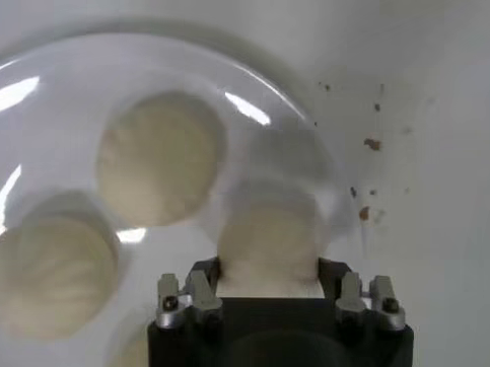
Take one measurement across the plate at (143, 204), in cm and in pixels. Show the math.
Actual span ≈ 22.7 cm
Edges: (143, 34), (143, 324)
Span in the image = 324 − 34 = 290 px
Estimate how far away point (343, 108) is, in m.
0.28
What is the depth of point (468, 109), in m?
0.30
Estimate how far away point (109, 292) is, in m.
0.26
